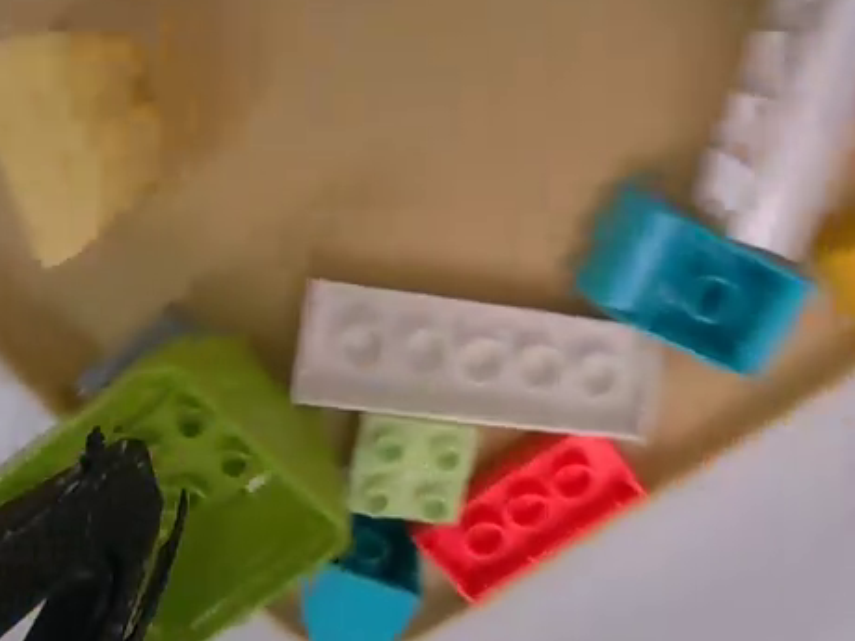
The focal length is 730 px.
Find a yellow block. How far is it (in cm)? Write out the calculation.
Location: (65, 136)
Opposite edges: (40, 33), (111, 221)
Size in the image = sqrt((111 - 40)**2 + (221 - 33)**2) = 201 px
True size ~ 4.1 cm
Distance from the camera = focal length * true size / size in the image = 730 * 4.1 / 201 = 14.9 cm
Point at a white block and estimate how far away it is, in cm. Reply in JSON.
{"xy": [473, 359], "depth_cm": 19.6}
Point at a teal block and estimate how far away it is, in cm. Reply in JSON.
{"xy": [692, 275], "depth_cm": 19.3}
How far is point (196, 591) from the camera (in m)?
0.181
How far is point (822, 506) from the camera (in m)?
0.247
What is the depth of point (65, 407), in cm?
19.5
